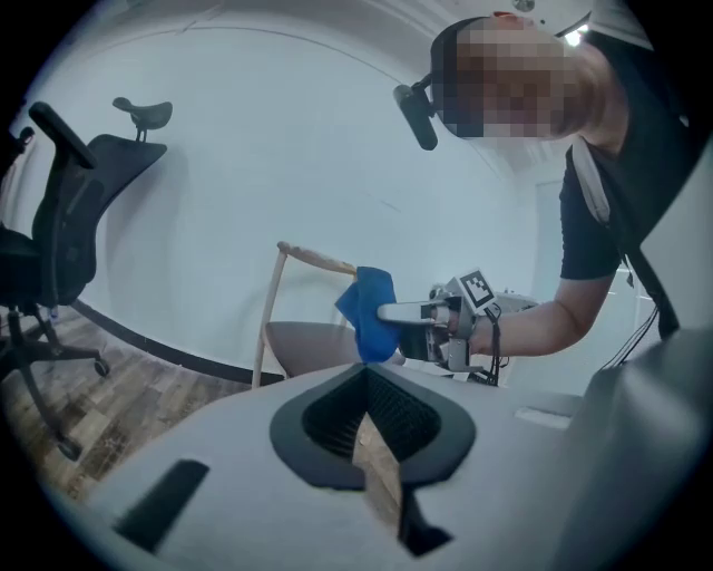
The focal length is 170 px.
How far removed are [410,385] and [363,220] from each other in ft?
2.739

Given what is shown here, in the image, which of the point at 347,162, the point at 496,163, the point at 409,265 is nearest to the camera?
the point at 347,162

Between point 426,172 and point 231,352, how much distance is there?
1.510 meters

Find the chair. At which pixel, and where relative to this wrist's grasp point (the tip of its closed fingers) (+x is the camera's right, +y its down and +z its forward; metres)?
[308,346], offset (-0.158, 0.121, 0.336)

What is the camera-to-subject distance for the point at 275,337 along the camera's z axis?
0.419 metres

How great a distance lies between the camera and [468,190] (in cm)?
112.8

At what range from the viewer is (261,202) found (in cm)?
62.8

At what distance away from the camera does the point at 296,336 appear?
47.8 centimetres

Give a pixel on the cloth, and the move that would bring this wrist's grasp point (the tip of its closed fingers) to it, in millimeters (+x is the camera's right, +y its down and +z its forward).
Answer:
(362, 300), offset (-6, -31, 119)

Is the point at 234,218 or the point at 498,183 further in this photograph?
the point at 498,183

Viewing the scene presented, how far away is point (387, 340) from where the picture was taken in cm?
22.4

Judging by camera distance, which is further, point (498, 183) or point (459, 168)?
point (498, 183)

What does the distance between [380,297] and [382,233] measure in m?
0.697

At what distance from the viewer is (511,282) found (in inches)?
58.14

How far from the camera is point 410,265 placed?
0.956 meters

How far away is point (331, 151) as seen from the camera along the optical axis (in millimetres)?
717

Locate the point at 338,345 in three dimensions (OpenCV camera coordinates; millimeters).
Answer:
(-74, 196, 520)

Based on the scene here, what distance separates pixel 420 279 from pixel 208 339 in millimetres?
1157

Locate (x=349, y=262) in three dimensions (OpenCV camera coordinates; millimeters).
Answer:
(-58, -107, 814)
